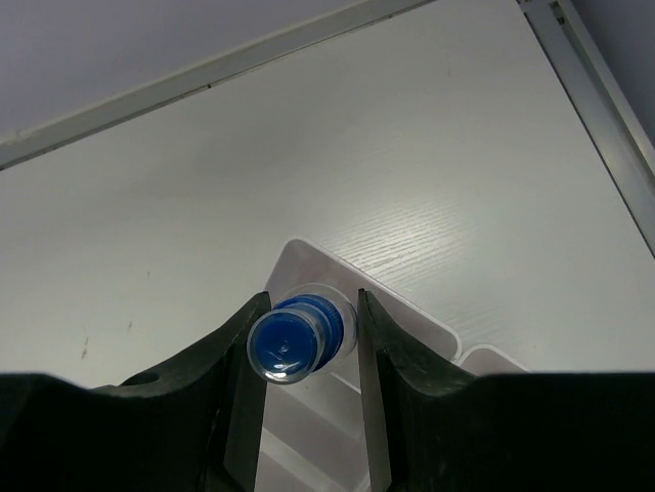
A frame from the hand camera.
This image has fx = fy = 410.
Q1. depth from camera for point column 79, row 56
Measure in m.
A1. 0.336 metres

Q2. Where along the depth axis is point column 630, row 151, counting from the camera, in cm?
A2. 33.2 centimetres

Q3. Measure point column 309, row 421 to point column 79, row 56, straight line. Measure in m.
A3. 0.344 metres

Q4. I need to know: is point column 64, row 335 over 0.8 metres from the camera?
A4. no

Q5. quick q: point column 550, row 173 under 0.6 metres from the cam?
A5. yes

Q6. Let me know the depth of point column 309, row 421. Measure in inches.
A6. 8.8 inches

